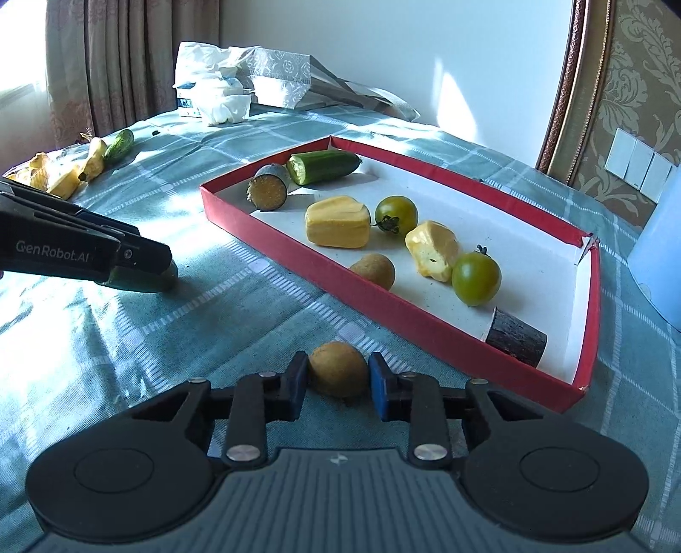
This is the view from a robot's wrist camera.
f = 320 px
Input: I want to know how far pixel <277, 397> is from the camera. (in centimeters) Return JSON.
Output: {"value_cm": 9.1}
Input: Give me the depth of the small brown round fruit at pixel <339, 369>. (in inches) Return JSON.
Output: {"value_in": 5.1}
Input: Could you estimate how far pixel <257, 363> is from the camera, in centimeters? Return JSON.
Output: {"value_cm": 17.0}
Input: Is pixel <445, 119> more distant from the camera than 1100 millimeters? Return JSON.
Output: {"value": false}
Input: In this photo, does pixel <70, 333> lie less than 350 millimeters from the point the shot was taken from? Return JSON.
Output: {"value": true}
